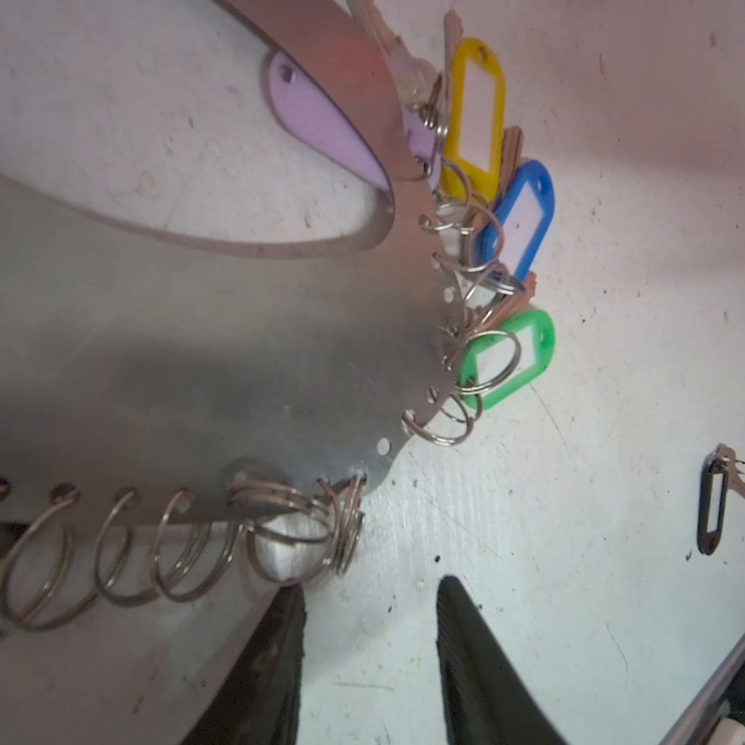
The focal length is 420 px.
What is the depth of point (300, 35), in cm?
10.0
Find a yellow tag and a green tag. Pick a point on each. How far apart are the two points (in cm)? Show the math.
Yellow tag: pixel (477, 76), depth: about 13.0 cm
Green tag: pixel (489, 355), depth: about 13.5 cm
Difference in the image plane: about 8.1 cm
Depth difference = 13.5 - 13.0 = 0.5 cm
Total distance = sqrt(difference in the image plane^2 + depth difference^2) = sqrt(8.1^2 + 0.5^2) = 8.1 cm
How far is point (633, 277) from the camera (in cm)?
18.2
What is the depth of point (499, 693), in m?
0.06
